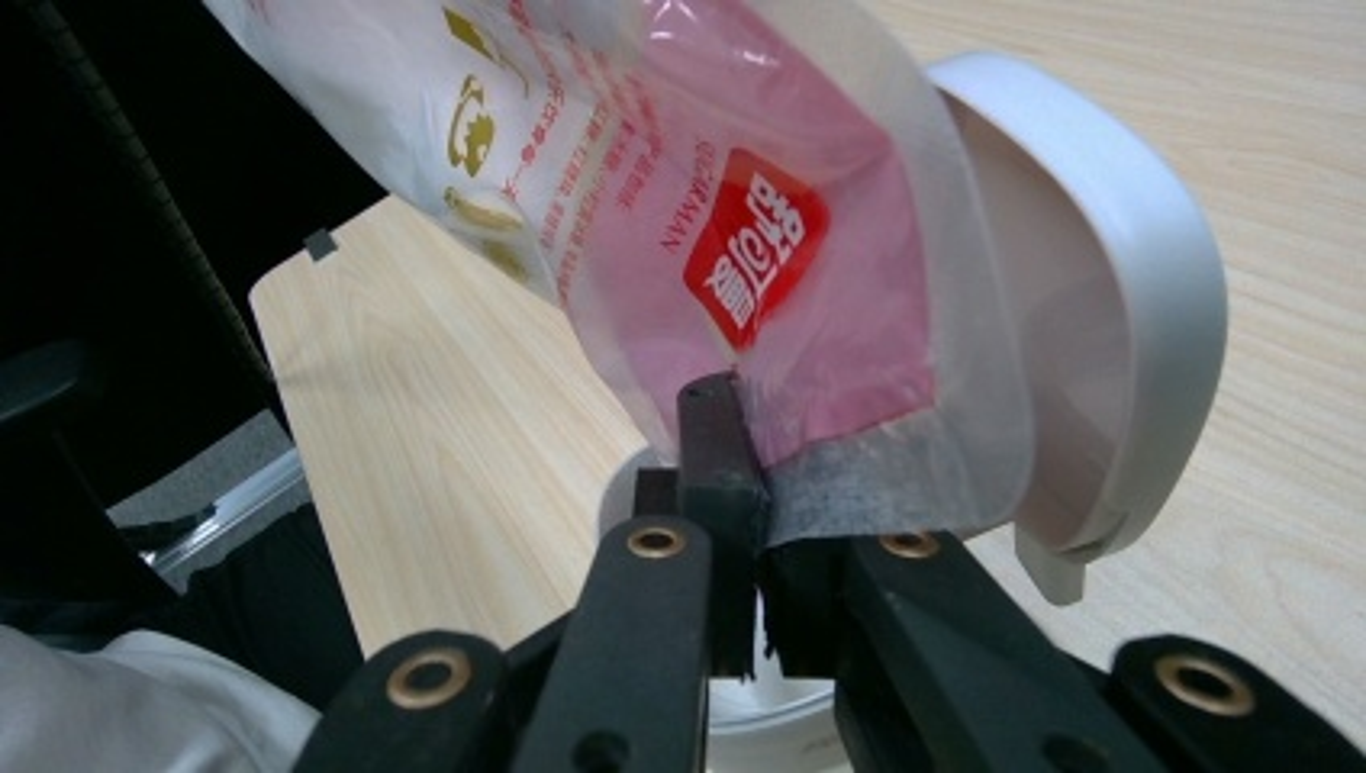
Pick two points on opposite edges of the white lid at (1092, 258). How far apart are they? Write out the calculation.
Real size ≈ 6.7 cm
Edge pixels: (1061, 84), (1142, 534)
Size in pixels = sqrt((1142 - 1061)^2 + (534 - 84)^2) = 457 px
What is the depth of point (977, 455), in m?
0.074
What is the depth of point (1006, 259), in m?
0.102
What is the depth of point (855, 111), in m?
0.076
